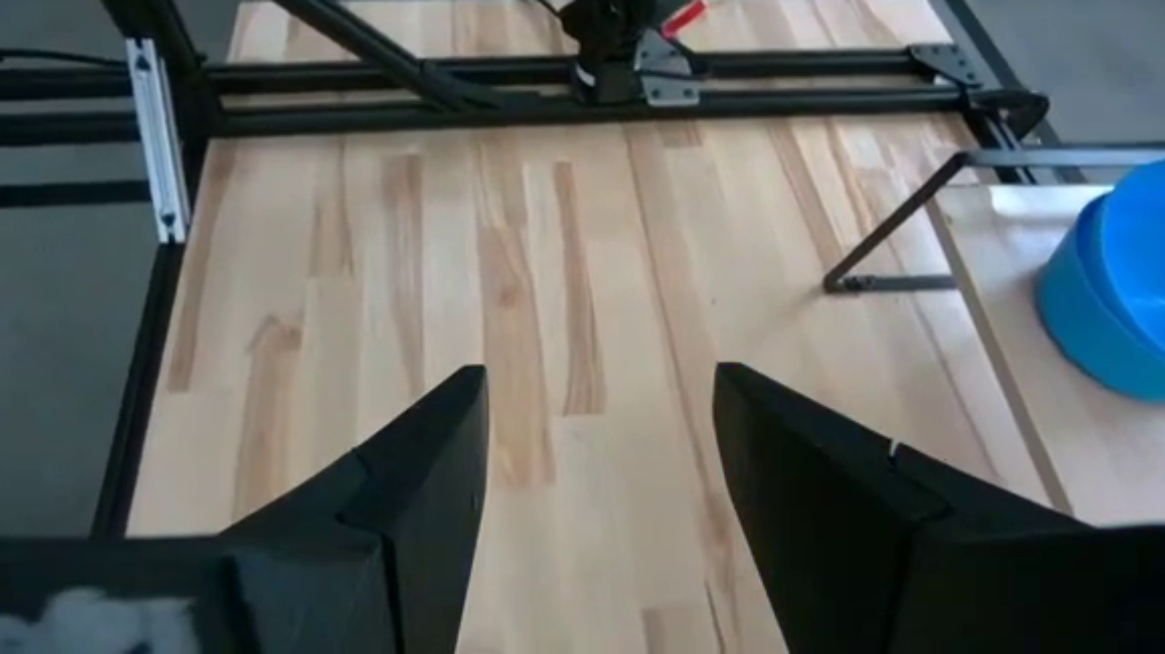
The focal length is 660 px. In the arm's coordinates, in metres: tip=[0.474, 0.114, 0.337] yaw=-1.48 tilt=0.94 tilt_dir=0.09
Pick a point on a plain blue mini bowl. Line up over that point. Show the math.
Plain blue mini bowl: at (1109, 349)
Spot straight below the gripper: (571, 628)
Offset right in the image: about 0.262 m
Offset up in the image: about 0.107 m
Image right, in the arm's axes = (cos(yaw), sin(yaw)) = (cos(-1.48), sin(-1.48)) = (0.091, -0.996)
Image up, in the arm's axes = (-sin(yaw), cos(yaw)) = (0.996, 0.091)
Move = offset right * image right + offset up * image up = 0.262 * (0.091, -0.996) + 0.107 * (0.996, 0.091) = (0.130, -0.251) m
New position = tip + move = (0.474, 0.114) + (0.130, -0.251) = (0.604, -0.137) m
Length of the move = sqrt(0.130^2 + (-0.251)^2) = 0.283 m
Lined up already (within 0.02 m)? 0.283 >= 0.02, so no
